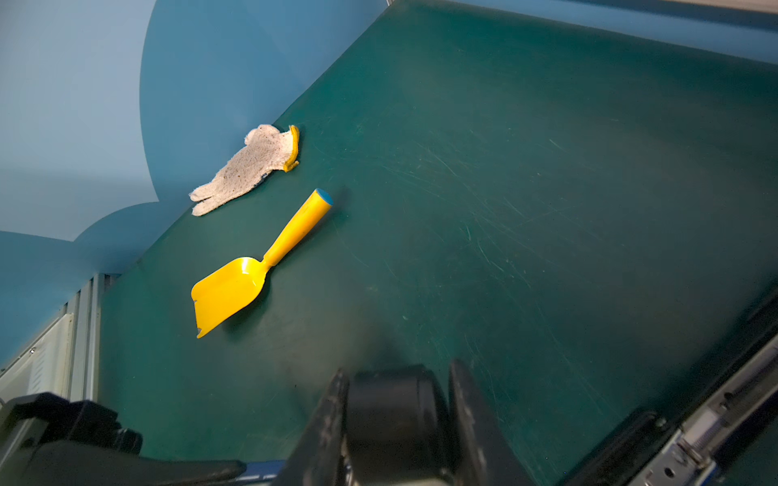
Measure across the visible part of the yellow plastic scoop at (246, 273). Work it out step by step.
Actual size ≈ 19.2 cm
Opposite edges: (195, 314), (328, 210)
Apparent size = √((328 - 195)² + (314 - 210)²) = 169 px
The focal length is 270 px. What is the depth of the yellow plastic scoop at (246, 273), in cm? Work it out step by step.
Distance = focal length · actual size / apparent size = 270 · 19.2 / 169 = 30.7 cm
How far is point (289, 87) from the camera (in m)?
0.50
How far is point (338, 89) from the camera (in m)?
0.44
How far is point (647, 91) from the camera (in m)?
0.24
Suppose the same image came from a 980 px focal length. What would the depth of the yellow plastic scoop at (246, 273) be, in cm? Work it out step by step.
Distance = focal length · actual size / apparent size = 980 · 19.2 / 169 = 111.3 cm
